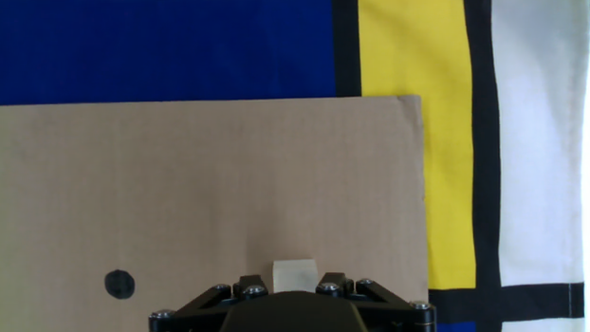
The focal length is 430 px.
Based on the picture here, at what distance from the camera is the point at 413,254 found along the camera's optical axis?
32.9 centimetres

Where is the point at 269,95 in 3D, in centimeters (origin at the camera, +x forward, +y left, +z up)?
(32.8, 1.9, 5.4)

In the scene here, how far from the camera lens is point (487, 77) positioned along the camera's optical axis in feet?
1.091

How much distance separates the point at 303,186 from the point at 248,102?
0.249 ft

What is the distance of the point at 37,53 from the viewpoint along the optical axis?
0.323 meters

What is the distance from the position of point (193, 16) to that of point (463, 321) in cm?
31.3

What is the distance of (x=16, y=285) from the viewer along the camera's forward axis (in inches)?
12.51

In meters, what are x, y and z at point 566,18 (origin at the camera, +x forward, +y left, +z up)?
(0.334, -0.211, 0.115)

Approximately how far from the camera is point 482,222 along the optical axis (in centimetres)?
33.4

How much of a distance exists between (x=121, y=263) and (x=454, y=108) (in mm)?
279

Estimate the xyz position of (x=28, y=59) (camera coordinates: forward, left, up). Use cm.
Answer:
(32.2, 19.9, 8.0)

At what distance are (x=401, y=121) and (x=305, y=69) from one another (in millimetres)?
83

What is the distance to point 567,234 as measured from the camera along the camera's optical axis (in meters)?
0.336

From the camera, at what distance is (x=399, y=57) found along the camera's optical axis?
0.331m

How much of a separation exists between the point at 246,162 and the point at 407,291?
0.158 meters

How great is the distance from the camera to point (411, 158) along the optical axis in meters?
0.329

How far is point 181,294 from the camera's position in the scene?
1.056 ft

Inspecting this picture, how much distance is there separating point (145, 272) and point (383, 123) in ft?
0.696
